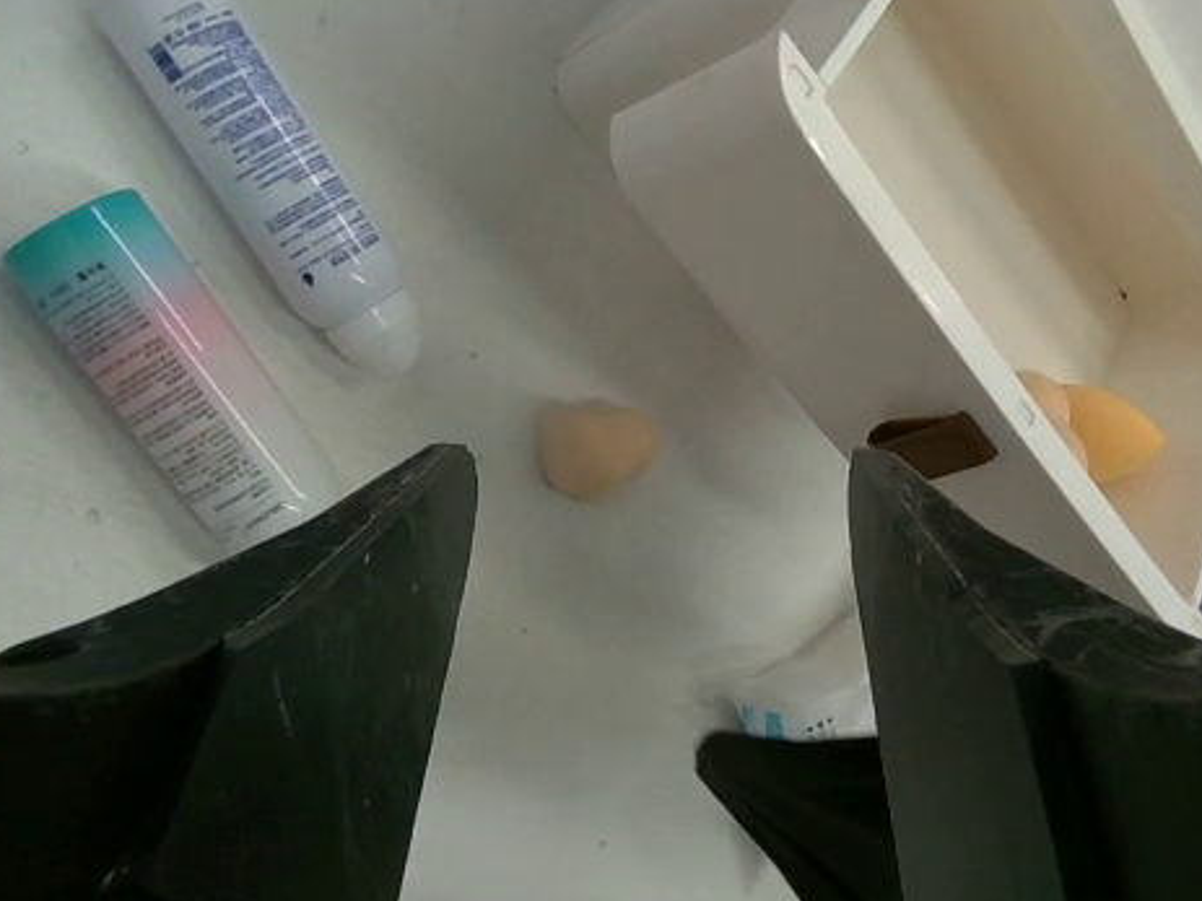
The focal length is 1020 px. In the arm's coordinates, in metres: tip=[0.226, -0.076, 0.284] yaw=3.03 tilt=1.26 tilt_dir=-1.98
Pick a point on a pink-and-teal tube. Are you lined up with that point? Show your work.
Pink-and-teal tube: at (118, 292)
Spot straight below the gripper: (134, 553)
Error right in the image ≈ -0.027 m
Error up in the image ≈ 0.076 m
Image right, in the arm's axes = (cos(yaw), sin(yaw)) = (cos(3.03), sin(3.03)) = (-0.994, 0.111)
Image up, in the arm's axes = (-sin(yaw), cos(yaw)) = (-0.111, -0.994)
Move = error right × image right + error up × image up = -0.027 × (-0.994, 0.111) + 0.076 × (-0.111, -0.994) = (0.018, -0.079) m
New position = tip + move = (0.226, -0.076) + (0.018, -0.079) = (0.244, -0.155) m
Length of the move = √(0.018² + (-0.079)²) = 0.081 m
Lined up (within 0.02 m)? 0.081 ≥ 0.02, so no
